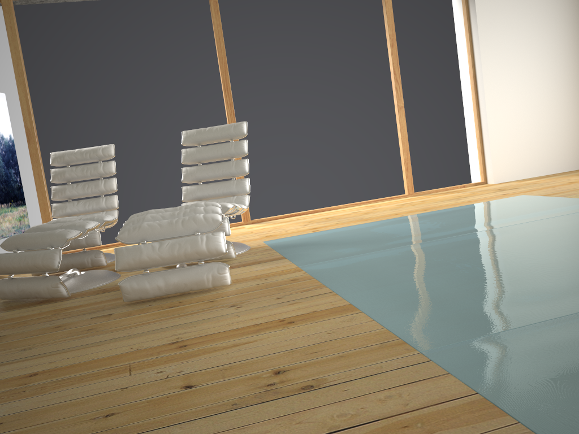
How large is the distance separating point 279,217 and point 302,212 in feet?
0.85

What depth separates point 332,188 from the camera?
5423mm

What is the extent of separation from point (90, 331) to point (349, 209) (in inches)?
134

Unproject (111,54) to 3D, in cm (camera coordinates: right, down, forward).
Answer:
(-171, -142, 481)

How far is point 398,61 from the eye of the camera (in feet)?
18.1

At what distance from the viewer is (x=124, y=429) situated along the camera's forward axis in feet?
4.27

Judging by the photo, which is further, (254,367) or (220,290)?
(220,290)

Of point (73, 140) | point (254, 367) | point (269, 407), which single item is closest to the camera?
point (269, 407)

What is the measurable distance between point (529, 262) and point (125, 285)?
195 cm

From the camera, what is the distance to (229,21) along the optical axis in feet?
16.6

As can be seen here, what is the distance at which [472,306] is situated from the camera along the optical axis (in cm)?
185

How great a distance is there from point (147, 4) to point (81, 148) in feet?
5.17

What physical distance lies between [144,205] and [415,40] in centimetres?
342

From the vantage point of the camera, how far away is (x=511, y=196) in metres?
4.51

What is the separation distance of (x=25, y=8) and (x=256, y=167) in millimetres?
2597

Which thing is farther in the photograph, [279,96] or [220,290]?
[279,96]

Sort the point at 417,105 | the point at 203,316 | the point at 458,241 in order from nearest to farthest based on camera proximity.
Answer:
the point at 203,316 < the point at 458,241 < the point at 417,105

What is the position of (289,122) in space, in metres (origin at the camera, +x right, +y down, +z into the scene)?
(0.00, -0.84, 5.27)

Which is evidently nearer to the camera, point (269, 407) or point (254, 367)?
point (269, 407)

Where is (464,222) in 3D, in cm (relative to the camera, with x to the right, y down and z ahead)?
(125, 15, 358)

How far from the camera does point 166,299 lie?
259 cm

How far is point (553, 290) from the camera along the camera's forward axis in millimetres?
1897

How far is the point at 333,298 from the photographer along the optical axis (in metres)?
2.19
